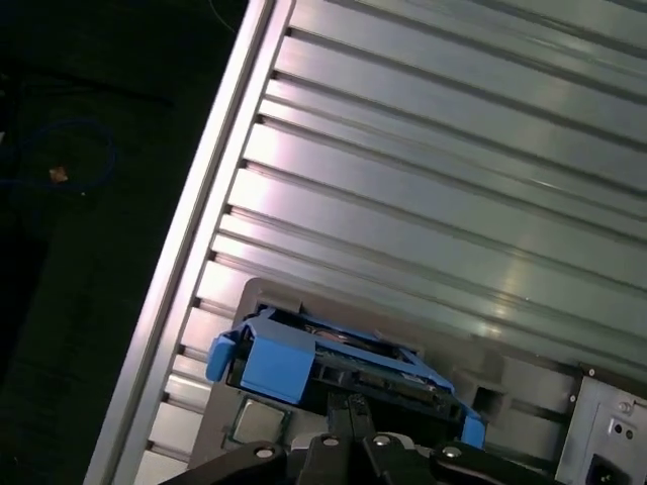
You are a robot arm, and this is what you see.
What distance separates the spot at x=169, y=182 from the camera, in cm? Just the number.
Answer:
111.9
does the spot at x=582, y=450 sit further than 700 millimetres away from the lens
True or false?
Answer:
false
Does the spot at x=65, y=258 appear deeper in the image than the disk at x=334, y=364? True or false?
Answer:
true
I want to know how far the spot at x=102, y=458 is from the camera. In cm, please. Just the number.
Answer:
31.2
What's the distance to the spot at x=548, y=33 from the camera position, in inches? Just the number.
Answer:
13.2
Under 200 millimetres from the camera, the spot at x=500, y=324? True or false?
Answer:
false
